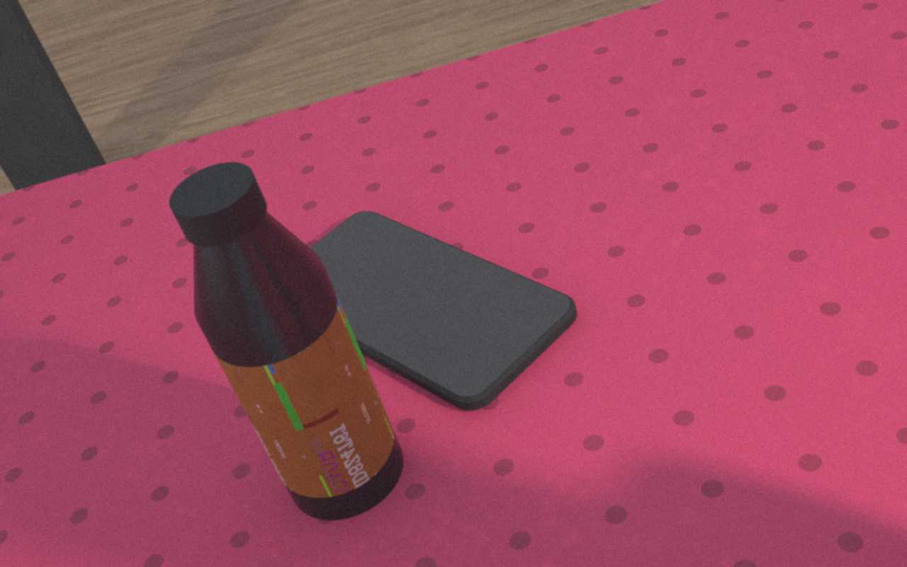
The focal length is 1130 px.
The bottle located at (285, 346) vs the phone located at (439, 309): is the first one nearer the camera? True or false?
True.

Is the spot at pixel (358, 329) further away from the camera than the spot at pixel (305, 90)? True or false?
False.

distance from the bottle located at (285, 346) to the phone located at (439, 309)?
Approx. 14.0 centimeters.

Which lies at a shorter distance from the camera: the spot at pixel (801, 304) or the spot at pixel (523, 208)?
The spot at pixel (801, 304).

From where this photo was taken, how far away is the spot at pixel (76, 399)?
Approx. 55.6 centimeters.

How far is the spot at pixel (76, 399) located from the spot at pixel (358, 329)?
Approx. 14.7 centimeters.

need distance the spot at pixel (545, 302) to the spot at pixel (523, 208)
Approx. 8.5 centimeters.

